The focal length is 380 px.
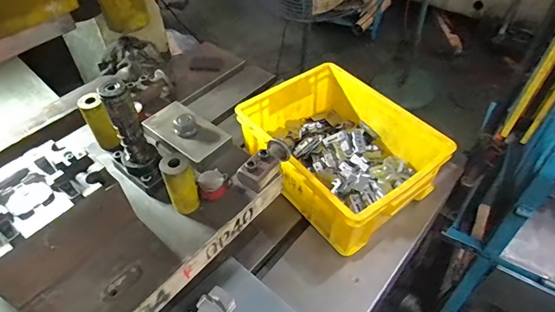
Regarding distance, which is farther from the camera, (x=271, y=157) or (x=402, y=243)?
(x=402, y=243)

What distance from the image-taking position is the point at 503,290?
102.9 centimetres

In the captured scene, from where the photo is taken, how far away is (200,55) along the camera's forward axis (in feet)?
3.786

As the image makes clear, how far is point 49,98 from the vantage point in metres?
1.120

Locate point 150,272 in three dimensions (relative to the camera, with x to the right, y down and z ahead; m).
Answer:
(-0.173, 0.159, 0.515)

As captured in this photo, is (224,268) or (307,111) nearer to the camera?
(224,268)

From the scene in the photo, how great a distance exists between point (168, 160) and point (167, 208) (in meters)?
0.098

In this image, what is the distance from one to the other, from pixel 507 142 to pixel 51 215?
0.849 metres

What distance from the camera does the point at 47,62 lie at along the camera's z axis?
1.107 m

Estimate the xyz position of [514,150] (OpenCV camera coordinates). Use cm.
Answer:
(67.4, -1.5, 107.4)

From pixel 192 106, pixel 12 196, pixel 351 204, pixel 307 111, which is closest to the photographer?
pixel 12 196

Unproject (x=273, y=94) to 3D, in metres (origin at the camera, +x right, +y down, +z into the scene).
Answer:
(-0.009, -0.129, 0.797)

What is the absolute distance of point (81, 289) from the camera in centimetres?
50.2

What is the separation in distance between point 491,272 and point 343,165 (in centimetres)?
58.0

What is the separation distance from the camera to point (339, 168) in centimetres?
74.6

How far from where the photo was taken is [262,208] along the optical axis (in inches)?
24.32

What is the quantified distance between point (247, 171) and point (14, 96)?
0.916 metres

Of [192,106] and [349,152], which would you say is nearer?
[349,152]

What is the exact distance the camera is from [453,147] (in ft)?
2.198

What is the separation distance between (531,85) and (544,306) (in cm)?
63.3

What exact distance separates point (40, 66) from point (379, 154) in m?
0.993

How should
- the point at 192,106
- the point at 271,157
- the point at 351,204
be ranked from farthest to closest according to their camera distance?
the point at 192,106 > the point at 351,204 > the point at 271,157

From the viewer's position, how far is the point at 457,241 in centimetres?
101.4
